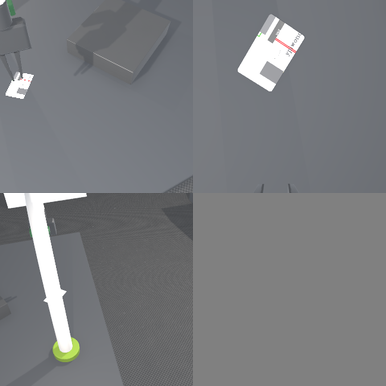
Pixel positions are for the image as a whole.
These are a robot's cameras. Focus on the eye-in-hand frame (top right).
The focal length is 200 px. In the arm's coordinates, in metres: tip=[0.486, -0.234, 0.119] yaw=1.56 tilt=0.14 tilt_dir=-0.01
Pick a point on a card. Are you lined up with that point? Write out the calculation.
Card: pixel (271, 52)
Going straight down, the gripper lands at: (276, 128)
Error right in the picture ≈ -0.007 m
Error up in the picture ≈ 0.103 m
Picture right, in the arm's axes = (cos(yaw), sin(yaw)) = (cos(1.56), sin(1.56)) = (0.011, 1.000)
Picture up, in the arm's axes = (-sin(yaw), cos(yaw)) = (-1.000, 0.011)
Move = error right × picture right + error up × picture up = -0.007 × (0.011, 1.000) + 0.103 × (-1.000, 0.011) = (-0.103, -0.006) m
New position = tip + move = (0.486, -0.234) + (-0.103, -0.006) = (0.383, -0.240) m
Length of the move = √((-0.103)² + (-0.006)²) = 0.103 m
Lined up (within 0.02 m)? 0.103 ≥ 0.02, so no
